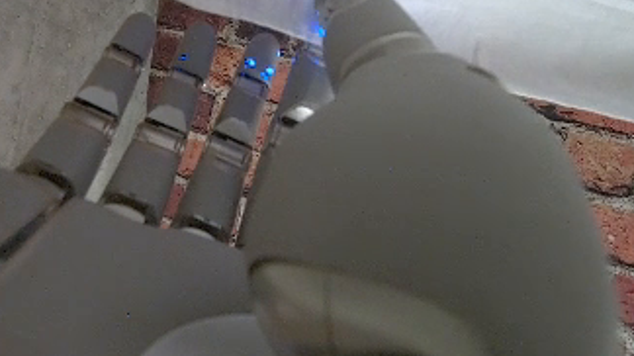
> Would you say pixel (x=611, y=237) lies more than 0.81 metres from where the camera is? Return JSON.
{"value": false}
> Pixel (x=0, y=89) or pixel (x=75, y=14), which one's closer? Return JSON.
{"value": "pixel (x=0, y=89)"}
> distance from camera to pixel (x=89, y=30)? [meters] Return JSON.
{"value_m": 0.590}
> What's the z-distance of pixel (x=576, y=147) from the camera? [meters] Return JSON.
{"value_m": 0.590}
